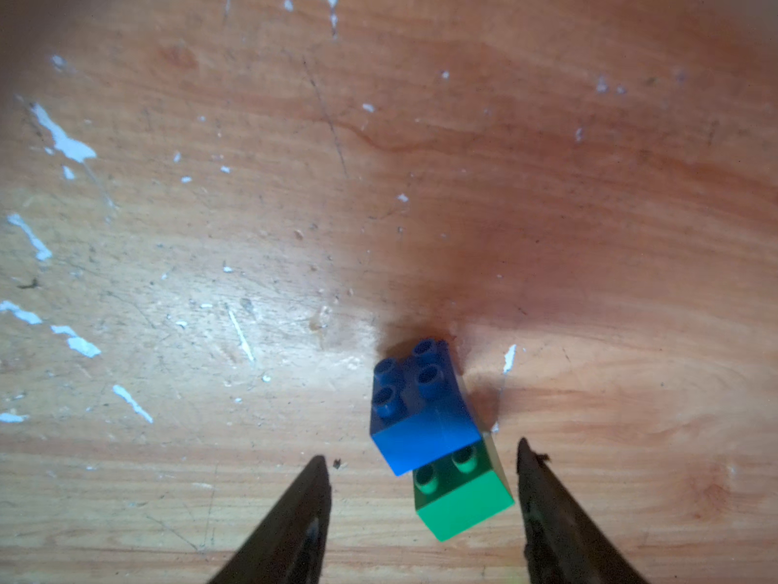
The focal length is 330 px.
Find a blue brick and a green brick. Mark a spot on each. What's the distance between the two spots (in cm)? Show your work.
Blue brick: at (422, 425), depth ≈ 10.4 cm
Green brick: at (461, 489), depth ≈ 11.6 cm
Gap across the image ≈ 2.9 cm
Depth gap = 11.6 - 10.4 = 1.2 cm
Total distance = sqrt(gap across the image^2 + depth gap^2) = sqrt(2.9^2 + 1.2^2) = 3.1 cm
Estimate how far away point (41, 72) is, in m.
0.09
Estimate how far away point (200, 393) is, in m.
0.13
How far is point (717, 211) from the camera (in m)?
0.13
